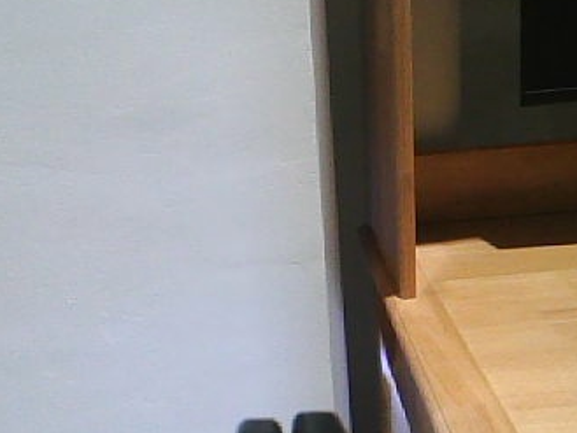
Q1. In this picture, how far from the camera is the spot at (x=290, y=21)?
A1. 71.1 cm

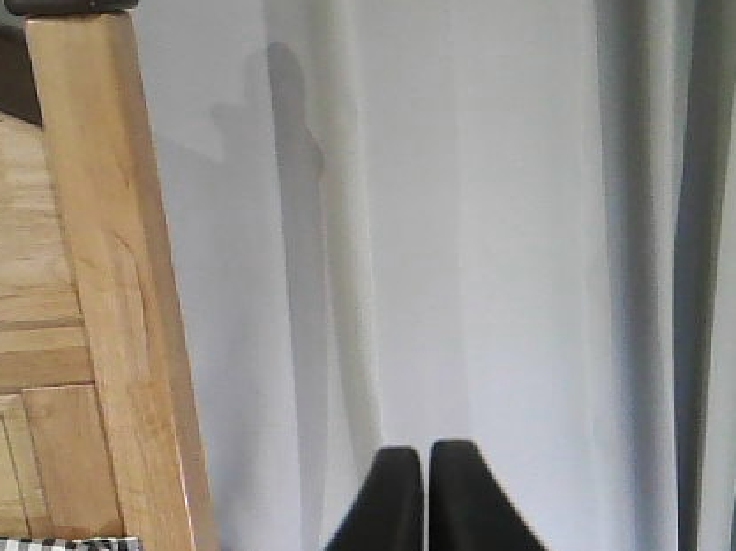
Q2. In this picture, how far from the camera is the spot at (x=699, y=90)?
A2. 86.0 cm

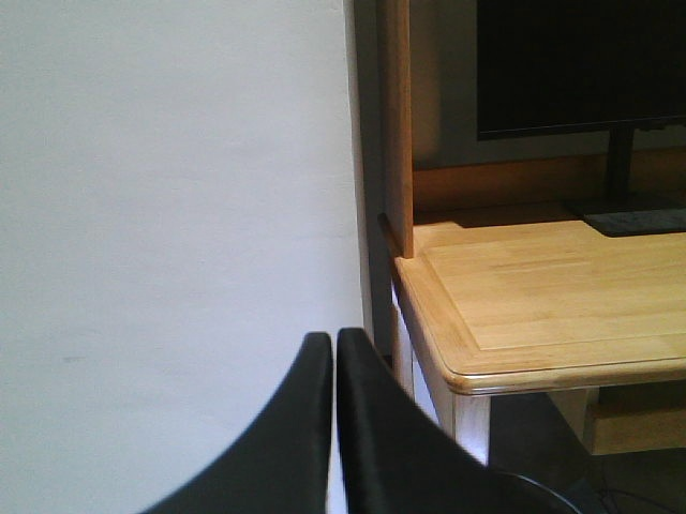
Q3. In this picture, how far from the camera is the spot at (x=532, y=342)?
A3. 54.5 cm

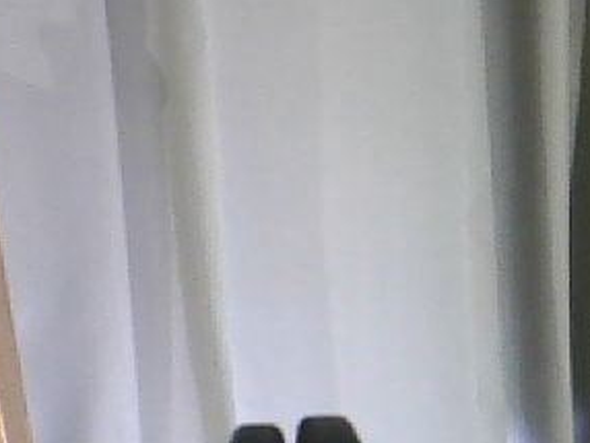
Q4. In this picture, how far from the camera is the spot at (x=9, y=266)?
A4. 86.7 cm

